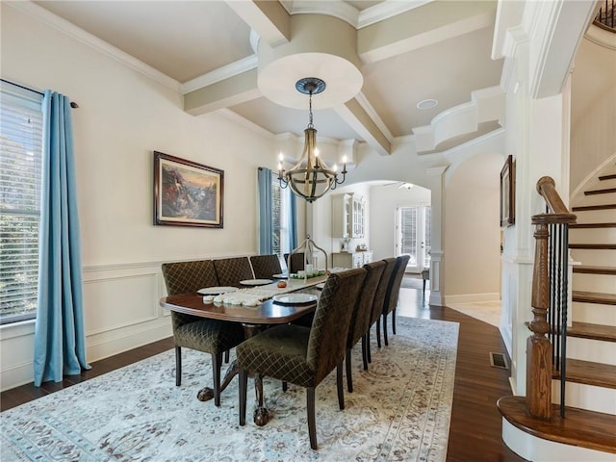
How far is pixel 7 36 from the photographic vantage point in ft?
7.62

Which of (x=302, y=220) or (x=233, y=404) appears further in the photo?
(x=302, y=220)

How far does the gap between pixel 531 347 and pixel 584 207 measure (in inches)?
75.5

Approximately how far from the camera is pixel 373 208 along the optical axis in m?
9.82

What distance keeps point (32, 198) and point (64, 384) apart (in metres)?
1.54

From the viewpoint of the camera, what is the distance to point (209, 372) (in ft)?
8.54

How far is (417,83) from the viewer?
11.3 ft

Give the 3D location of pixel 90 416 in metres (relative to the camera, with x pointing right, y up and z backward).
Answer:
(-1.43, -1.22, -1.97)

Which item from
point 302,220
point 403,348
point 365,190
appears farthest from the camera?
point 365,190

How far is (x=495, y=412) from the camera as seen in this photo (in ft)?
6.61

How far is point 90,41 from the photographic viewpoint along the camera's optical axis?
9.16 ft

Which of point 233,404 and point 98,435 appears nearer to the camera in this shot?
point 98,435

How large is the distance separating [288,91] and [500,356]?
330cm

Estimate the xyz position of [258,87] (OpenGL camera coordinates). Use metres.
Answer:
(-0.48, 1.40, -2.93)

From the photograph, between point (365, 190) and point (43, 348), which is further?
point (365, 190)

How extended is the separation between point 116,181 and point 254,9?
2140 millimetres

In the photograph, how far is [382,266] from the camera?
8.48 feet

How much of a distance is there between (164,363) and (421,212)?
8.31 meters

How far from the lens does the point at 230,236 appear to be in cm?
447

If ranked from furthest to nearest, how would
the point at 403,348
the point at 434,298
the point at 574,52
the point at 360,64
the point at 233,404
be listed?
the point at 434,298
the point at 403,348
the point at 360,64
the point at 233,404
the point at 574,52

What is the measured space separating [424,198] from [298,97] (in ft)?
23.8

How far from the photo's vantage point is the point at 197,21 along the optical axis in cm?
250

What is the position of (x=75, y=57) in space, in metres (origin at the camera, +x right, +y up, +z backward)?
(-2.11, 1.58, -2.73)
